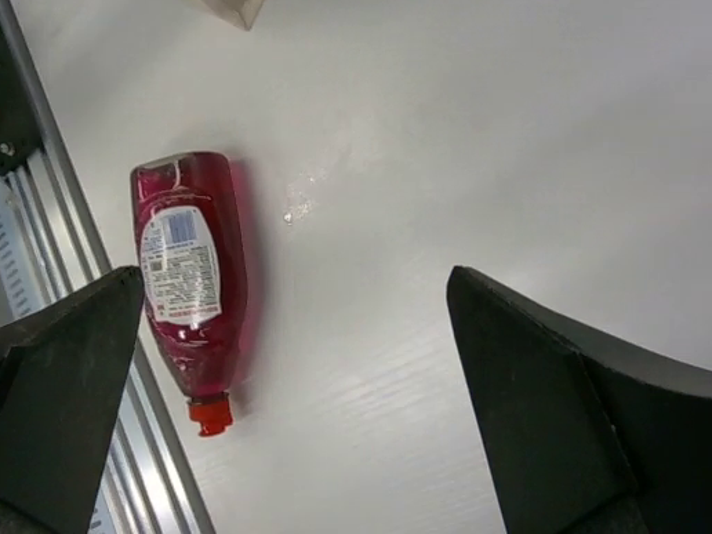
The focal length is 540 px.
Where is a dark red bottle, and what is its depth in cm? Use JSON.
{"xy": [188, 229], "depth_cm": 38.7}
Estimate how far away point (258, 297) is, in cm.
41.2
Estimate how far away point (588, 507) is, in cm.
7.9
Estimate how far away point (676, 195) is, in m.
0.291
